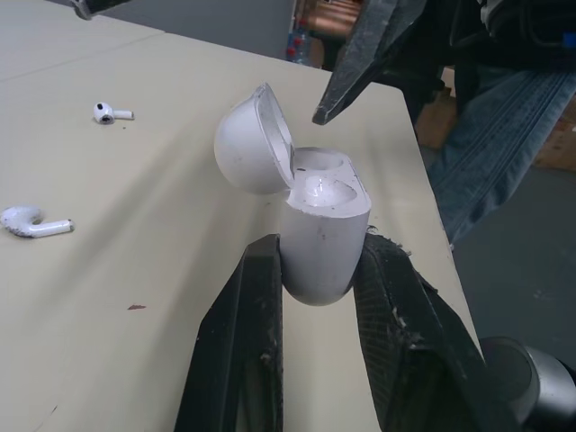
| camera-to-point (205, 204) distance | 9.0 in. |
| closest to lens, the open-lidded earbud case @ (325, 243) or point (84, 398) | The open-lidded earbud case @ (325, 243). |
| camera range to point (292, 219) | 3.0 in. |
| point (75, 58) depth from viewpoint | 16.1 in. |
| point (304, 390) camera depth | 5.5 in. |
